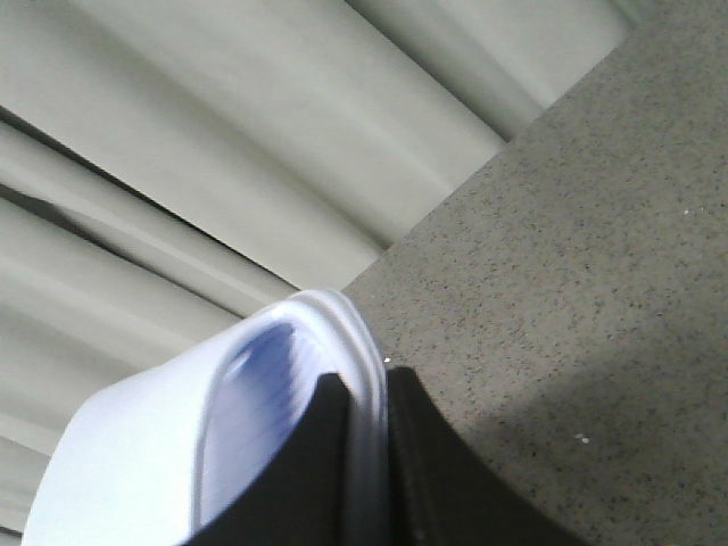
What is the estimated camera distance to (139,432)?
0.521 feet

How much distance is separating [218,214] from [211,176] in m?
0.04

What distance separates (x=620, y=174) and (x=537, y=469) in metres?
0.21

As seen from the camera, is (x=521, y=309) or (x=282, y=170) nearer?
(x=521, y=309)

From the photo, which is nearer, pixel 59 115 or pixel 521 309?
pixel 521 309

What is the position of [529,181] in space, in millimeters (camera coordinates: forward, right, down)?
(465, 134, -66)

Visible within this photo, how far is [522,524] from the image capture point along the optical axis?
0.06 meters

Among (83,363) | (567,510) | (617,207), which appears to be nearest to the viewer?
(567,510)

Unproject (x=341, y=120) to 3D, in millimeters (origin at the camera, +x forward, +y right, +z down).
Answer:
(509, -24, -129)

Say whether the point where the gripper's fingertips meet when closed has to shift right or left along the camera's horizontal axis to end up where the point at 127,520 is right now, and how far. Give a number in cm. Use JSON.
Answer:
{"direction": "left", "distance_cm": 6.1}

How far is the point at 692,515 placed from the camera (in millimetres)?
246

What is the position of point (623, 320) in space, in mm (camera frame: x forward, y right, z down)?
(326, 149, 34)

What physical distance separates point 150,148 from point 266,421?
411 mm

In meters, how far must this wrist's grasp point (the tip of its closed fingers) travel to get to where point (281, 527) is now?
0.05

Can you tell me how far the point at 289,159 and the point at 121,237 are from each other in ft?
0.63

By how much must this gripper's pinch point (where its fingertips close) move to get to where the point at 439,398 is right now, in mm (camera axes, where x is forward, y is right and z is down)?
(290, 51, 69)

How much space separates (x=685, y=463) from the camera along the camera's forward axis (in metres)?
0.26

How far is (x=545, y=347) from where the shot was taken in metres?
0.36

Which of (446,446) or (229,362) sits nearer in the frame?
(446,446)

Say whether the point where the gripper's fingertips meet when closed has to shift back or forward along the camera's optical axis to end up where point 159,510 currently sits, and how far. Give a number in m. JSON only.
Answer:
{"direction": "forward", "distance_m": 0.021}

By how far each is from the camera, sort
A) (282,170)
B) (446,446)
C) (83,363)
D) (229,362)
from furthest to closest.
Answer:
(83,363)
(282,170)
(229,362)
(446,446)

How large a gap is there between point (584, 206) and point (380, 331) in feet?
0.69

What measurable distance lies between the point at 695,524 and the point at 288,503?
247 millimetres

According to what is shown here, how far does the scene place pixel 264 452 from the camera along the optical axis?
0.488 feet

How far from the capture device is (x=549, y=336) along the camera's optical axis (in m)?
0.36

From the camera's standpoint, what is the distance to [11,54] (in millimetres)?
445

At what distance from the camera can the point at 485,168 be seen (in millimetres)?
526
